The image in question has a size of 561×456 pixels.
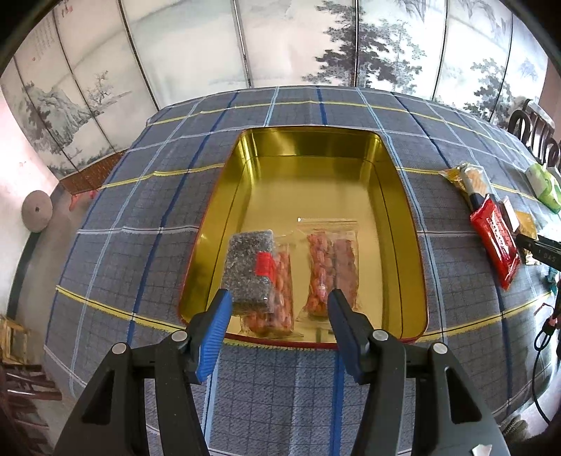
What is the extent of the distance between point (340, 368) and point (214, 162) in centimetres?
30.2

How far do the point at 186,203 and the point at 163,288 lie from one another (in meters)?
0.113

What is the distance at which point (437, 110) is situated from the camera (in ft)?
1.254

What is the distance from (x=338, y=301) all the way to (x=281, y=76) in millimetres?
1041

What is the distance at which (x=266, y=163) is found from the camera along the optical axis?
0.912 ft

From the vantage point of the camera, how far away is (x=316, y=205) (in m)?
0.235

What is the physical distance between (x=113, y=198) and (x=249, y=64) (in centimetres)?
85.9

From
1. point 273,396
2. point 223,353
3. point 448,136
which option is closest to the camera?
point 273,396

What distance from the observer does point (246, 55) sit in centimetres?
69.9

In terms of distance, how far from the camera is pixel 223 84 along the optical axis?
81.6 cm

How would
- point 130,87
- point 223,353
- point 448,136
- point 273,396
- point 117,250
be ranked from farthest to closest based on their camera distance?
point 130,87
point 448,136
point 117,250
point 223,353
point 273,396

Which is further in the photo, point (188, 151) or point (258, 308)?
point (188, 151)

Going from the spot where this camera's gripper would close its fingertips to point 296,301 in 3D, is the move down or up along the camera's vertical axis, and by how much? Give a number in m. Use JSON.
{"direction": "down", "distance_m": 0.020}

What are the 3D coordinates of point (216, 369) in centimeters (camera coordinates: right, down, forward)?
(-5.3, 11.1, 15.3)

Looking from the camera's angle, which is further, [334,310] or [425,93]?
[425,93]

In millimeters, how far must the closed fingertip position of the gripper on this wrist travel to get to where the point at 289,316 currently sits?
36

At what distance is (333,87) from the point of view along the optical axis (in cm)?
44.0

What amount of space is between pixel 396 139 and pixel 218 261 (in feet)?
1.099

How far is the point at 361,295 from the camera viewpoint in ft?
0.581

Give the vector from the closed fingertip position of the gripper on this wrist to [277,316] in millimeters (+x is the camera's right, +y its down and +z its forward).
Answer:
(-2, 23, 23)

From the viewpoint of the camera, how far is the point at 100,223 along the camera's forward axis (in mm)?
262

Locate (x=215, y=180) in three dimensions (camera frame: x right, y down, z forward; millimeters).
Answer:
(-85, -78, 274)

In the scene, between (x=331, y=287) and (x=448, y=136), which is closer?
(x=331, y=287)

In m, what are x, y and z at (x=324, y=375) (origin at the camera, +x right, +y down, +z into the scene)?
(0.035, 0.109, 0.144)

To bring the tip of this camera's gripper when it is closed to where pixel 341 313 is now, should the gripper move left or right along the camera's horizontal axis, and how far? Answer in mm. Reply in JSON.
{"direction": "right", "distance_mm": 29}

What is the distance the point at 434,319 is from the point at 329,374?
0.361 ft

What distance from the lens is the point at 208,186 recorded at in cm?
26.9
